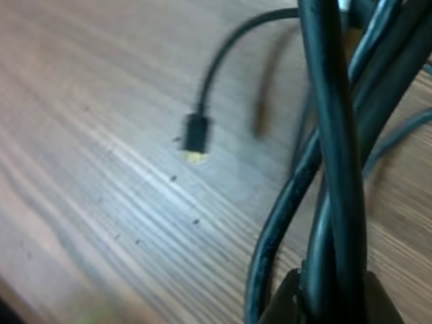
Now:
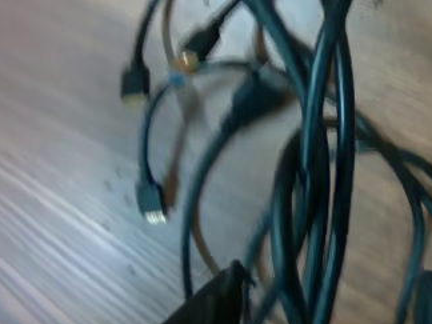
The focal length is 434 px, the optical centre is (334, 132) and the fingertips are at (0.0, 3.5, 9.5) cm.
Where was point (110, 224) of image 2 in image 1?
[178, 177]
